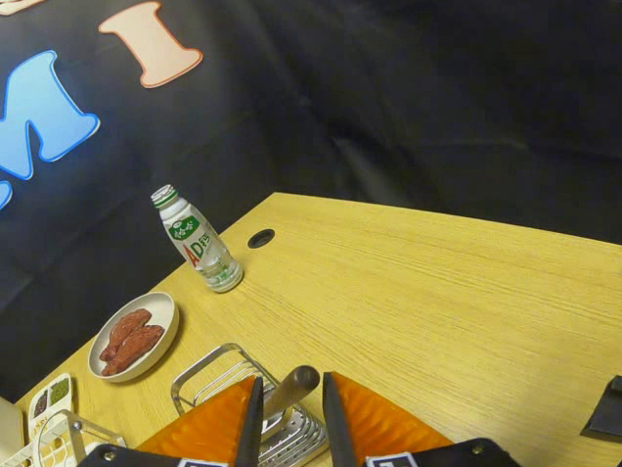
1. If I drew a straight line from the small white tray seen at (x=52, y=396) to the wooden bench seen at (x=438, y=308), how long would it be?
about 64.0 cm
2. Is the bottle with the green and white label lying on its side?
No, it's standing up.
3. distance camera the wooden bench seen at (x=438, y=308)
about 28.8 cm
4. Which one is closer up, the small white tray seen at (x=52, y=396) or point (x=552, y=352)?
point (x=552, y=352)
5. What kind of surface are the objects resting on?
A light wood-grain tabletop
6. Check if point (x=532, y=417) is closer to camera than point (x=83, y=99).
yes
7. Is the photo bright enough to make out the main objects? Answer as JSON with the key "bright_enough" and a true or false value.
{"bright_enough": true}
